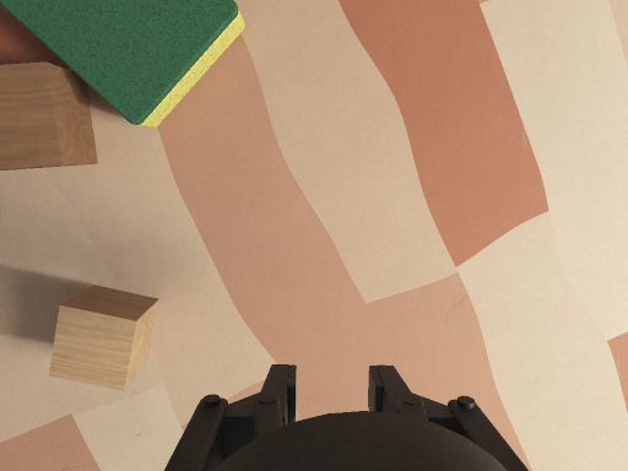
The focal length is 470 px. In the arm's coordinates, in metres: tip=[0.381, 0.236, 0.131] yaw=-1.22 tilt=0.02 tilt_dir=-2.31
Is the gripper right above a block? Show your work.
Block: pixel (44, 118)
Spot straight below the gripper: (320, 294)
Gap right in the image ~ -0.125 m
Gap up in the image ~ 0.091 m
Image right, in the arm's axes = (cos(yaw), sin(yaw)) = (cos(-1.22), sin(-1.22)) = (0.344, -0.939)
Image up, in the arm's axes = (-sin(yaw), cos(yaw)) = (0.939, 0.344)
Move = gap right * image right + gap up * image up = -0.125 * (0.344, -0.939) + 0.091 * (0.939, 0.344) = (0.042, 0.149) m
Goal = tip + move = (0.381, 0.236) + (0.042, 0.149) = (0.423, 0.385) m
Length of the move = sqrt(0.042**2 + 0.149**2) = 0.155 m
Lined up (within 0.02 m)? 0.155 >= 0.02, so no
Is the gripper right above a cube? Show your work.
Cube: pixel (103, 336)
Spot straight below the gripper: (320, 294)
Gap right in the image ~ -0.105 m
Gap up in the image ~ -0.011 m
Image right, in the arm's axes = (cos(yaw), sin(yaw)) = (cos(-1.22), sin(-1.22)) = (0.344, -0.939)
Image up, in the arm's axes = (-sin(yaw), cos(yaw)) = (0.939, 0.344)
Move = gap right * image right + gap up * image up = -0.105 * (0.344, -0.939) + (-0.011) * (0.939, 0.344) = (-0.046, 0.095) m
Goal = tip + move = (0.381, 0.236) + (-0.046, 0.095) = (0.335, 0.331) m
Length of the move = sqrt((-0.046)**2 + 0.095**2) = 0.106 m
Lined up (within 0.02 m)? 0.106 >= 0.02, so no
